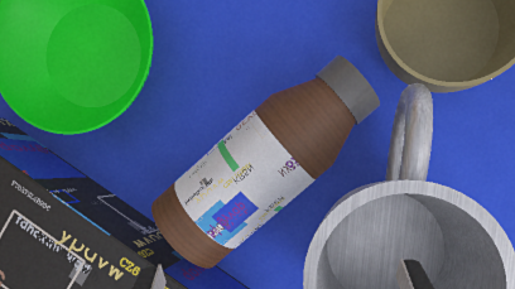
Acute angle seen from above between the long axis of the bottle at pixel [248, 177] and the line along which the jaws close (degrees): 39
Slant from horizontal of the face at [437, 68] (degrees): 0
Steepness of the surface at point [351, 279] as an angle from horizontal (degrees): 0
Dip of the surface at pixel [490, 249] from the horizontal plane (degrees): 88
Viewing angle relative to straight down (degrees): 12
